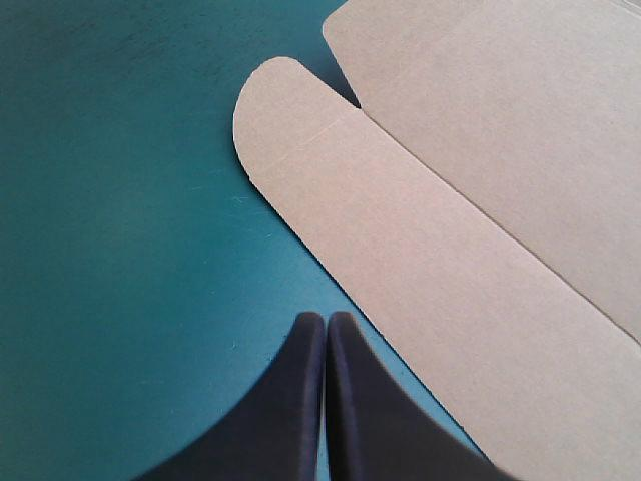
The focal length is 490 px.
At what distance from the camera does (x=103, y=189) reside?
33.6cm

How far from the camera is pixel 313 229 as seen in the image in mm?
323

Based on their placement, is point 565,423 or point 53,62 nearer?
point 565,423

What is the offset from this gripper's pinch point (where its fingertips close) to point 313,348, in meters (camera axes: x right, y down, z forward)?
(-0.002, -0.006, -0.024)

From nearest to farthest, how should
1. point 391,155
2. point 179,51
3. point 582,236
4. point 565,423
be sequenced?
1. point 565,423
2. point 582,236
3. point 391,155
4. point 179,51

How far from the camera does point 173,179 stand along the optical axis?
0.346 metres

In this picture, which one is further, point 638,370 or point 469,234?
point 469,234

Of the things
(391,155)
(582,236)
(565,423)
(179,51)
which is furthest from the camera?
(179,51)

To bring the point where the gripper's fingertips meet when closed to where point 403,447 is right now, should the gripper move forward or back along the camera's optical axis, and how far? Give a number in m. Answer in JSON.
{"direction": "back", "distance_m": 0.055}

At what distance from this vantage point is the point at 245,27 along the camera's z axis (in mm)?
476

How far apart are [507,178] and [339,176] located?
113 mm

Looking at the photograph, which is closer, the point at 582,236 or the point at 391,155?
the point at 582,236

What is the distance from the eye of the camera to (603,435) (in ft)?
0.822

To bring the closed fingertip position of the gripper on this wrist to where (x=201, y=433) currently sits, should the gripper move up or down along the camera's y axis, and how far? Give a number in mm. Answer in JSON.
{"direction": "down", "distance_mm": 73}

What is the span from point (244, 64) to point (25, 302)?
0.857 feet

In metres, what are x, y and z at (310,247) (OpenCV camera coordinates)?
(-0.005, 0.019, 0.315)

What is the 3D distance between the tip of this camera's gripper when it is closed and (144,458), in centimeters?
16.1

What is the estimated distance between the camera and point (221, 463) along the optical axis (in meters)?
0.062

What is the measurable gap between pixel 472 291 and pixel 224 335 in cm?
14.8

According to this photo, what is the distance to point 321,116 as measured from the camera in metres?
0.396

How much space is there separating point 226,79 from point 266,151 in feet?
0.321

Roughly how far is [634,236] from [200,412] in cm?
25.6

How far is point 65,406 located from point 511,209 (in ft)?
0.907

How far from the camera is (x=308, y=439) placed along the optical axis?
0.069 m

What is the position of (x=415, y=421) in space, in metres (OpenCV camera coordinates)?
(0.014, 0.031, 0.075)

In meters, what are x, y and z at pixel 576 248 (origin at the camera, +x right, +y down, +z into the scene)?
(0.152, 0.018, 0.295)

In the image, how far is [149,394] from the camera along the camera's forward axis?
0.253m
